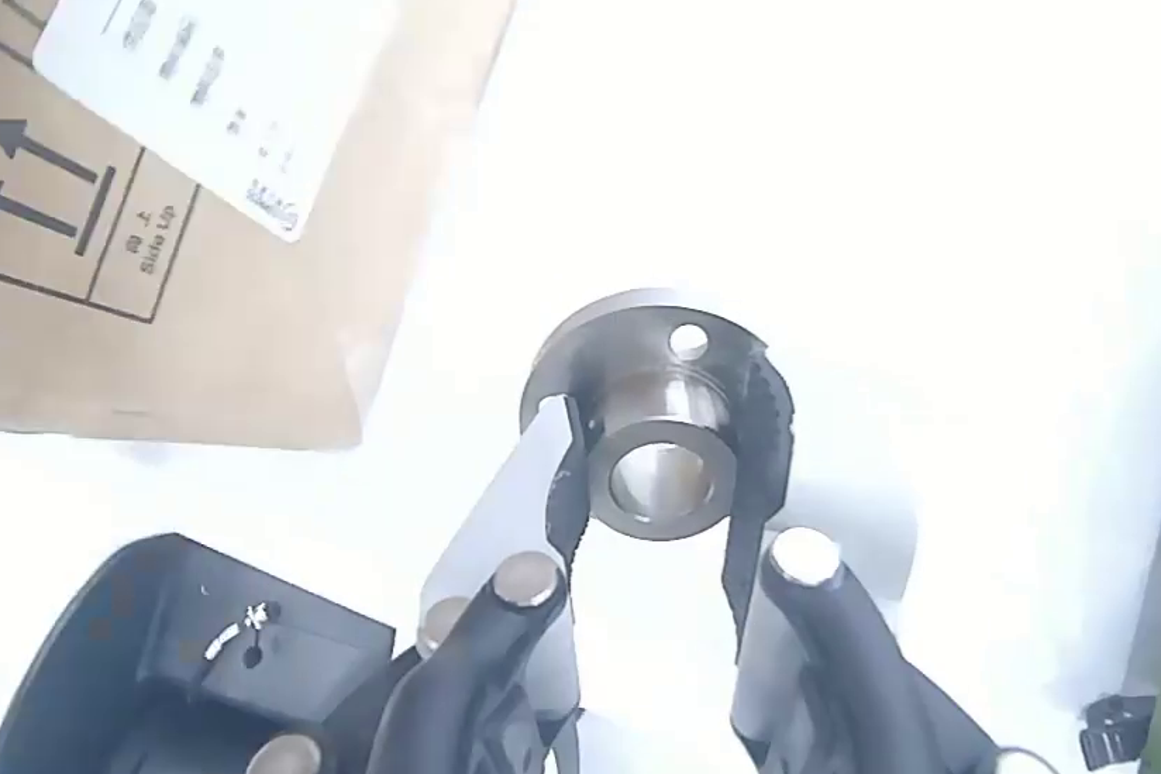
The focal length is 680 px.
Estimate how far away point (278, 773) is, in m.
0.071
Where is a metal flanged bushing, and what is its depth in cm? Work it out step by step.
Position in the image: (650, 372)
Opposite edges: (615, 528), (653, 293)
Apparent size = √((653 − 615)² + (528 − 293)²) = 238 px
Real size ≈ 4.6 cm
Depth = focal length × real size / apparent size = 680 × 4.6 / 238 = 13.1 cm
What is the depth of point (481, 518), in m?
0.102
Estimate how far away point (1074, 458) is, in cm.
82.2
